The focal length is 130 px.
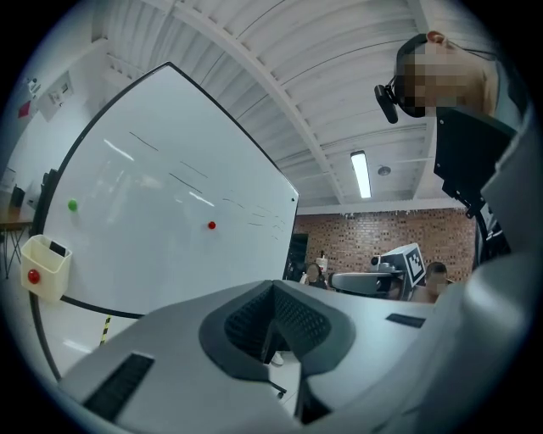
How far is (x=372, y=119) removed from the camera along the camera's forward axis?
135.2 centimetres

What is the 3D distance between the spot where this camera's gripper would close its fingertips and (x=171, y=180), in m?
0.50

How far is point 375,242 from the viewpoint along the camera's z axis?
8.495 feet

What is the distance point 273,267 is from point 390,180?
334.8cm

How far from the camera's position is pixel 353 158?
1.66m

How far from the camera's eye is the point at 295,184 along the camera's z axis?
365.6 centimetres

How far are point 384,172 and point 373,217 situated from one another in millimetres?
1542

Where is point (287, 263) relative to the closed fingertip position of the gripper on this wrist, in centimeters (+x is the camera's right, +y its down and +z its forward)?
(11.7, 37.0, 94.3)

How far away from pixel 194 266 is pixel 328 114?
7.709ft

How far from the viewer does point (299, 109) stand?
1.61 metres

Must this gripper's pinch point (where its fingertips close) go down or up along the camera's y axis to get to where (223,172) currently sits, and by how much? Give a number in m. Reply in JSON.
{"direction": "up", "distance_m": 0.253}

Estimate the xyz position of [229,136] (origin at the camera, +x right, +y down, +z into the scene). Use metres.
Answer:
(-0.226, -0.411, 0.596)

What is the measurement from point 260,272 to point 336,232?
10.251 ft

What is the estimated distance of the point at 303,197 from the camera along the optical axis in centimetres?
431.9

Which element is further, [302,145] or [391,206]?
[391,206]

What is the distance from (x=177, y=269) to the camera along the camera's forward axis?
1.307 feet

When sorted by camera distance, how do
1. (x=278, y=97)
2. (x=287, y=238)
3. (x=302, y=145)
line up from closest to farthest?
(x=287, y=238)
(x=278, y=97)
(x=302, y=145)

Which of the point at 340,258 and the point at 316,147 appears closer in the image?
the point at 316,147

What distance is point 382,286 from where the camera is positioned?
160 mm

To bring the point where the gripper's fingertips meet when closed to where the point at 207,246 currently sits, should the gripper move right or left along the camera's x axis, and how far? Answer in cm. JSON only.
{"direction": "left", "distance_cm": 28.7}

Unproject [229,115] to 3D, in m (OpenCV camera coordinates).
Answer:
(-0.237, -0.544, 0.587)

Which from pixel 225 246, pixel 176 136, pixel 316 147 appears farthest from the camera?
pixel 316 147

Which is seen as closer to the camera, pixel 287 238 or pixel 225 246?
pixel 225 246

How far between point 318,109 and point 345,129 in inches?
21.92

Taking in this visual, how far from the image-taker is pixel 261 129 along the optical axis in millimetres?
2111

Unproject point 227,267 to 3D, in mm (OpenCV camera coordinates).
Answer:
(-220, 264, 584)

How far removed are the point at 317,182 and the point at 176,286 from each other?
3521 millimetres
